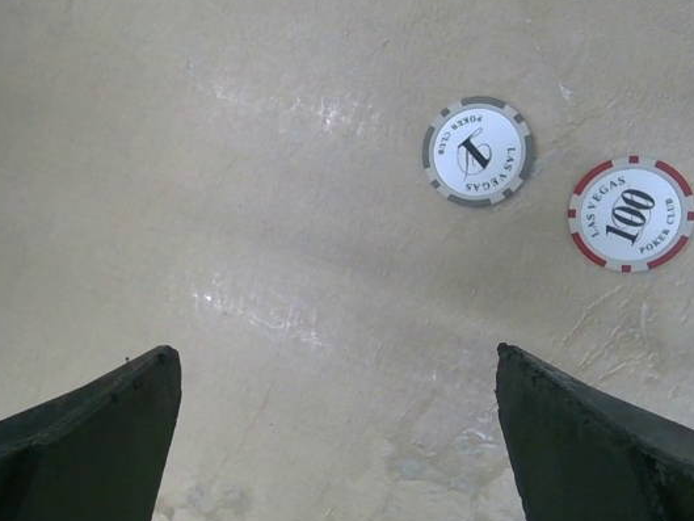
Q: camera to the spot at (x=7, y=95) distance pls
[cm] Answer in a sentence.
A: I'd say 28.0 centimeters.
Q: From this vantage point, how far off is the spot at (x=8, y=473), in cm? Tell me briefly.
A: Roughly 7.0 centimeters from the viewpoint.
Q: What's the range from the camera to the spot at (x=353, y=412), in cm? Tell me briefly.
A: Roughly 24.3 centimeters from the viewpoint.
